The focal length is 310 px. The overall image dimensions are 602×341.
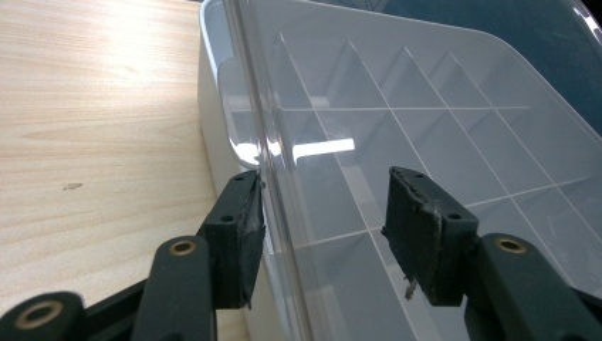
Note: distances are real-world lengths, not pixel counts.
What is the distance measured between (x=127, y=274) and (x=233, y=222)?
0.398 ft

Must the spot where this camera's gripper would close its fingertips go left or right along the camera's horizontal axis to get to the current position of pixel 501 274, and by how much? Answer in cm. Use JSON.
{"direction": "right", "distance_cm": 2.7}

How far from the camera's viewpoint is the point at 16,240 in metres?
0.15

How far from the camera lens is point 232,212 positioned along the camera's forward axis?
0.07 m

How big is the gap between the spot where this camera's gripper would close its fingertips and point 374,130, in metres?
0.10

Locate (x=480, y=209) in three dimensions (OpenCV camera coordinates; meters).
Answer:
(0.113, 0.024, 0.193)

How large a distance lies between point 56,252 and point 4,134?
0.08m

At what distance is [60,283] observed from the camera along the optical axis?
0.14 meters

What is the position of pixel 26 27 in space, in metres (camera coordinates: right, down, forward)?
(-0.192, -0.100, 0.214)

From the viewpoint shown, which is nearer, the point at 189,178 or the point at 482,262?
the point at 482,262

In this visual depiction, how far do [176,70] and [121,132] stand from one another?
0.241 feet

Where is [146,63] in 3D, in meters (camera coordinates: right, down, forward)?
(-0.119, -0.083, 0.236)

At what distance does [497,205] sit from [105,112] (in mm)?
261

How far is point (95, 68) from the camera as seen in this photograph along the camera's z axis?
0.22m

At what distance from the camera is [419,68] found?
23.1 cm

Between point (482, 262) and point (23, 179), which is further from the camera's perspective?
point (23, 179)

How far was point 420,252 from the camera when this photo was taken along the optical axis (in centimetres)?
7.8

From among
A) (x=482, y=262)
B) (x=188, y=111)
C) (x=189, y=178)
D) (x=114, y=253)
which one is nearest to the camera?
(x=482, y=262)

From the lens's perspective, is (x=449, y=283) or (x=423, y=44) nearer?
(x=449, y=283)

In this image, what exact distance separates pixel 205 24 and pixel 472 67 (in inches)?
8.32

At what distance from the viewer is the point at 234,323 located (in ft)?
0.53

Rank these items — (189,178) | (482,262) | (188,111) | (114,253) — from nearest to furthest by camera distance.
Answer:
(482,262), (114,253), (189,178), (188,111)

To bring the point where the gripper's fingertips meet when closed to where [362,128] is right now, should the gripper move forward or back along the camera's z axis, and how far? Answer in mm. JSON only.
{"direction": "forward", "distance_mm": 84}

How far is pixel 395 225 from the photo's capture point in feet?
0.31

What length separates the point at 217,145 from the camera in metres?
0.18

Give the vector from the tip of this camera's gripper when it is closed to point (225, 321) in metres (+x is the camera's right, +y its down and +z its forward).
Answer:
(-0.049, 0.071, 0.047)

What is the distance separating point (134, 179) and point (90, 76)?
0.09 meters
